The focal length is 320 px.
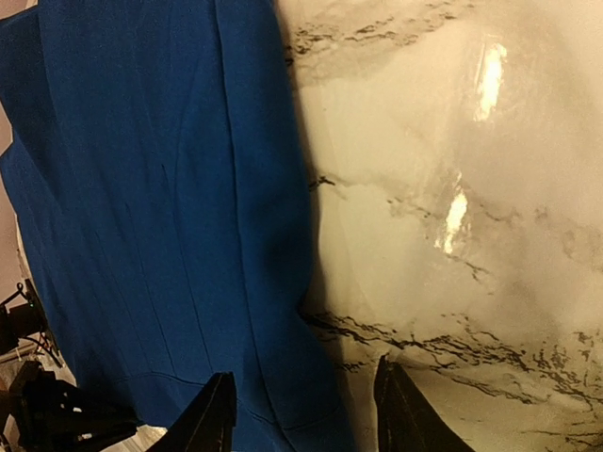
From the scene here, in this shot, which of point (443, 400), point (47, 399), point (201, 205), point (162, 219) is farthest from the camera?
point (47, 399)

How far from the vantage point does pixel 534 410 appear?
0.070 metres

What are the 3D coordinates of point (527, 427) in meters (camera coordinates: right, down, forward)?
(0.075, 0.066, 0.071)

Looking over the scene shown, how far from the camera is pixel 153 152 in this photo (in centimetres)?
15.0

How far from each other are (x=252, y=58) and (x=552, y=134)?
0.091 metres

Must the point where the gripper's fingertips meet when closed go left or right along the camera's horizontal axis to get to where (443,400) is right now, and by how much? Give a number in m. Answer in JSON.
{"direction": "right", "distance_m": 0.048}

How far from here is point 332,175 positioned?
9.8 cm

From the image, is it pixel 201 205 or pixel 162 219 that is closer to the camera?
pixel 201 205

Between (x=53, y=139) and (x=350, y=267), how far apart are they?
0.295 m

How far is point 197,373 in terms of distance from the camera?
0.546ft

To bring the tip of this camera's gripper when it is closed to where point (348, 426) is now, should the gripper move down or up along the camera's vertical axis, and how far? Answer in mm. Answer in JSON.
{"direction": "down", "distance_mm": 30}

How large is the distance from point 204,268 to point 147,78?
10.0 cm

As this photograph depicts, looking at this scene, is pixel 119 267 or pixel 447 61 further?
pixel 119 267

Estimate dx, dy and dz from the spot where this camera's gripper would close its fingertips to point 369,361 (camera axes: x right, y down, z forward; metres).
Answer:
(0.025, -0.005, 0.008)

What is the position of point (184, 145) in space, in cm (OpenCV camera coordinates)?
(-4.5, -3.2, 12.7)

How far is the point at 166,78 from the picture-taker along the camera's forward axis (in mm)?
131

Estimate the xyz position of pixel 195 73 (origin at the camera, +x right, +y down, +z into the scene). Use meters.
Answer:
(-0.039, -0.060, 0.117)

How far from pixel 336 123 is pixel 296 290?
0.056 metres

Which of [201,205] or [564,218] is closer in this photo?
[564,218]

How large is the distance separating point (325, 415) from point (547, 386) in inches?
3.29

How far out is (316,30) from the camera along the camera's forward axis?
0.299 feet

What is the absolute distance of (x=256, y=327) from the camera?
11.5 centimetres

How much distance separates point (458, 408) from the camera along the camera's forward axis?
0.085 meters

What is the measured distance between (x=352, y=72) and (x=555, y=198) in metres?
0.066

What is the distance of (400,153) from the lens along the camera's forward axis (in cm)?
8.5

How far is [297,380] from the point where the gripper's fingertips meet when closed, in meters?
0.020

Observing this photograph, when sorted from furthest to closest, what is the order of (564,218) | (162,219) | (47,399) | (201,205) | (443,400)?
(47,399) → (162,219) → (201,205) → (443,400) → (564,218)
